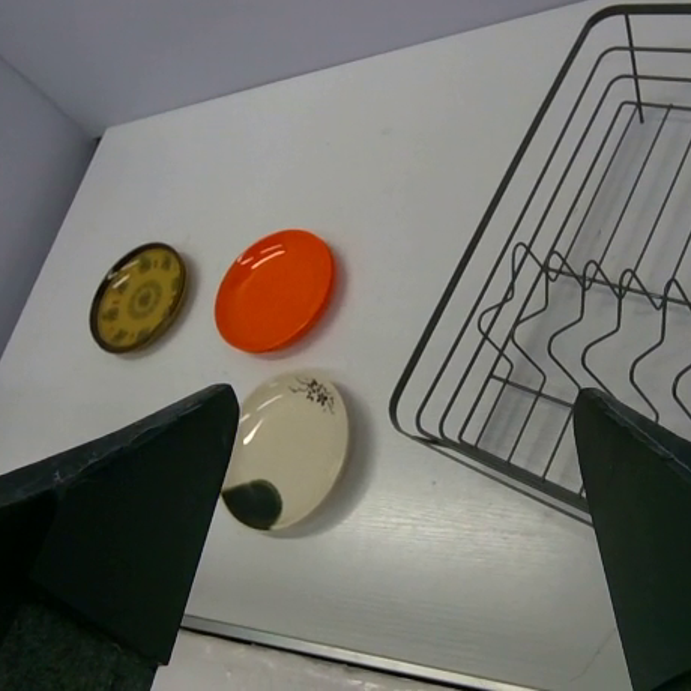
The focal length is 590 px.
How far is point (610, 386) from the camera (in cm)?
47.2
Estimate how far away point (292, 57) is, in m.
0.83
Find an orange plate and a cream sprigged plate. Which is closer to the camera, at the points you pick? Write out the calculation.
Orange plate: pixel (277, 289), depth ≈ 66.3 cm
Cream sprigged plate: pixel (289, 451), depth ≈ 56.7 cm
Depths: 56.7 < 66.3
Closer to the camera: cream sprigged plate
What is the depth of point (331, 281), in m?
0.63
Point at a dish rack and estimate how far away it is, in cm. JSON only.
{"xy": [676, 247], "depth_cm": 50.2}
